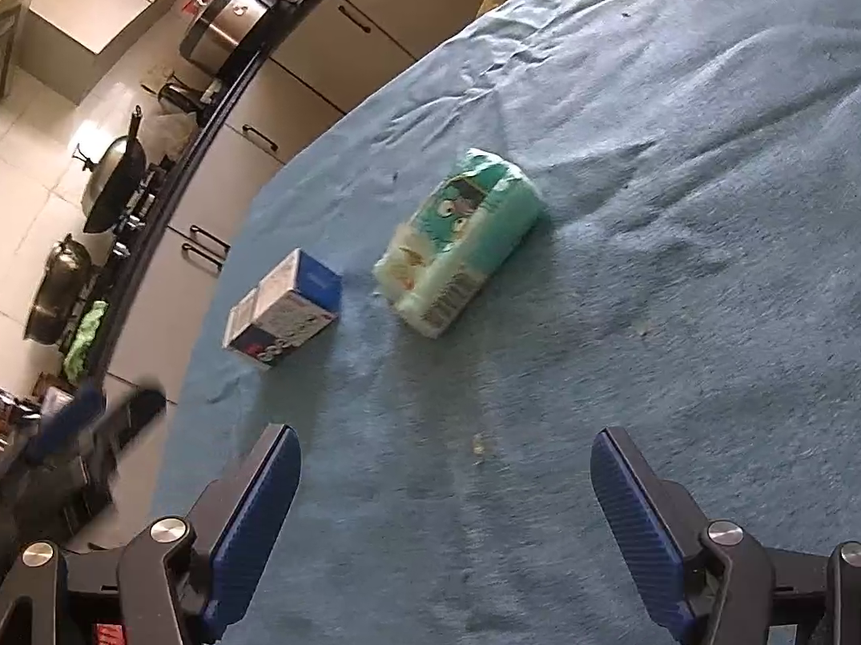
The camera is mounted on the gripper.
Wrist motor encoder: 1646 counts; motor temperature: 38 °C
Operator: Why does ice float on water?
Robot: Ice floats because it is less dense than liquid water.
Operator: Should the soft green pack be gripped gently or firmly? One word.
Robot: Gently
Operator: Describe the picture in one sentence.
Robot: A robot gripper faces a small box and a green plastic-wrapped pack on a blue cloth, with a kitchen counter holding pans in the background.
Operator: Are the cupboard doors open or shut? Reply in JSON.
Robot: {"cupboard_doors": "shut"}
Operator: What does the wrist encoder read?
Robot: 1646 counts
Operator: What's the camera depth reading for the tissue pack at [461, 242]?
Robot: Around 20 centimeters.
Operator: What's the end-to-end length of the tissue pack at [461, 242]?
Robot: Around 8 centimeters.
